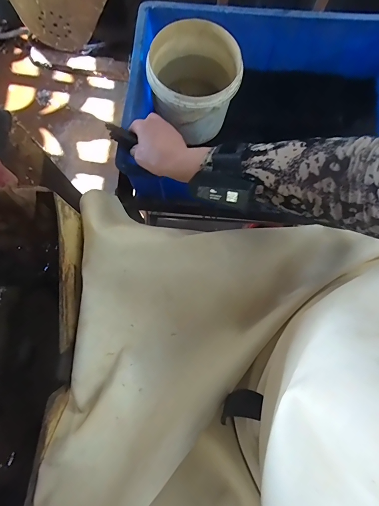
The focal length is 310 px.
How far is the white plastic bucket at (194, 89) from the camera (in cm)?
58.7
